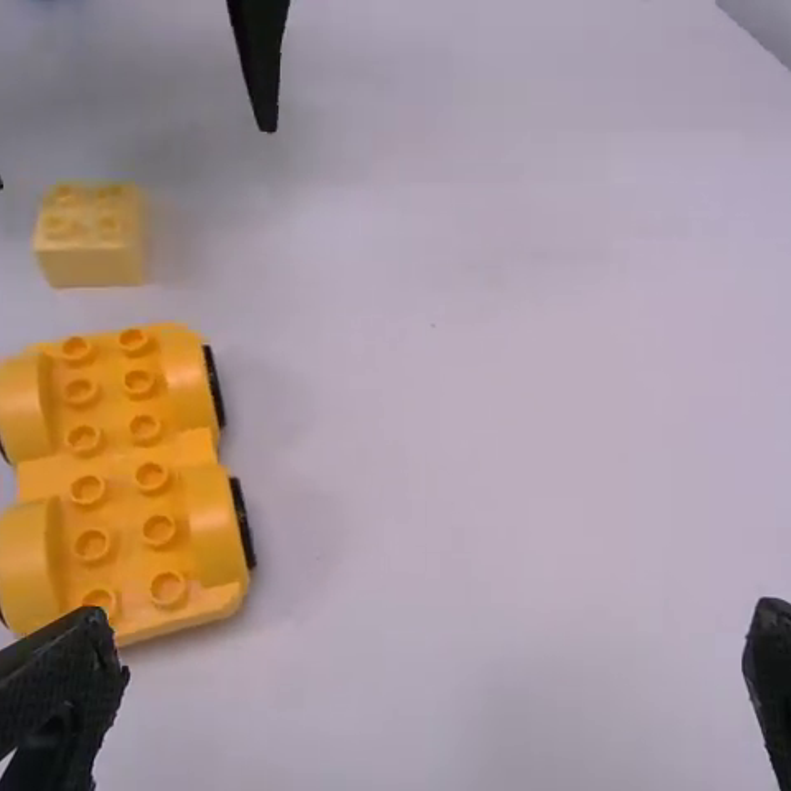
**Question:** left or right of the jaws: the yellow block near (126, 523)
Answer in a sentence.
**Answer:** Measured against the claw, the yellow block near (126, 523) lies left.

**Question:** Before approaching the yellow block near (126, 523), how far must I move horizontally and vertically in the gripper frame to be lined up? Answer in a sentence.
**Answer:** The in-plane displacement from the gripper axis to the yellow block near (126, 523) amounts to 8.0 cm left and 2.9 cm down.

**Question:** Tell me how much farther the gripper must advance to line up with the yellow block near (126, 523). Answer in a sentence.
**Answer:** The forward offset of the yellow block near (126, 523) from the gripper's fingertips along the gripper's pointing direction is 6.8 cm.

